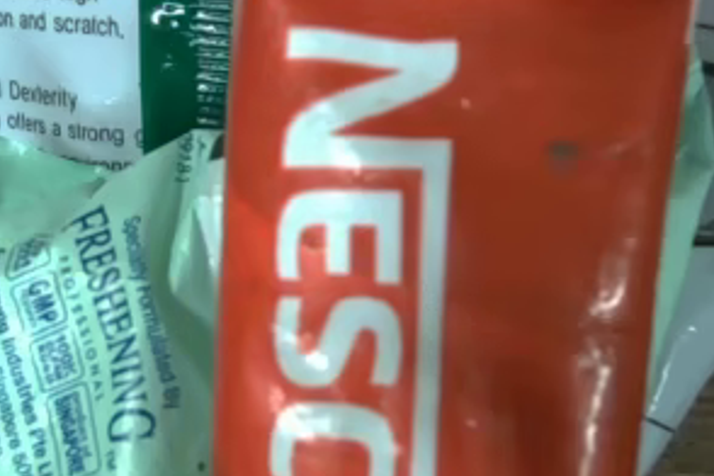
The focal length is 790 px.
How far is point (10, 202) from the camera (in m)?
0.092
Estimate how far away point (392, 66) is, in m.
0.053
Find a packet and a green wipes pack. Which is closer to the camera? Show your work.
Packet: at (467, 18), depth ≈ 5.2 cm
Green wipes pack: at (44, 256), depth ≈ 7.7 cm
Depths: 5.2 < 7.7
Answer: packet
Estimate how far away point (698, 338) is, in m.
0.102
